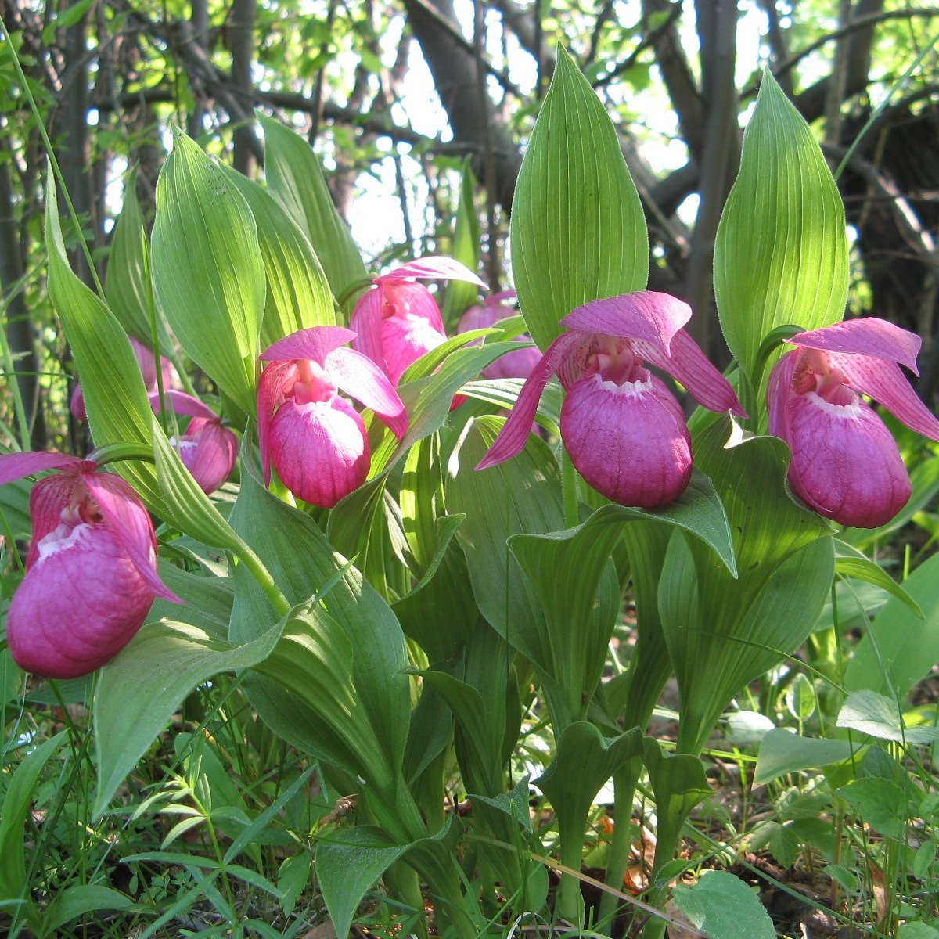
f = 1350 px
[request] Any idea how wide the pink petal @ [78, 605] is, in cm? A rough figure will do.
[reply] 4
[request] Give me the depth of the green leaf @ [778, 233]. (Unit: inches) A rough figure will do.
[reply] 17
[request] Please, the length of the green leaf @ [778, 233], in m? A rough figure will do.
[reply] 0.10
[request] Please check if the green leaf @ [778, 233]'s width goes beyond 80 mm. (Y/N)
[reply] N
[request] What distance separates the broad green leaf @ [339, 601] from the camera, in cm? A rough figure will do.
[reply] 43
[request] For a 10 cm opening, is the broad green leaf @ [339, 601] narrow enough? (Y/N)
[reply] Y
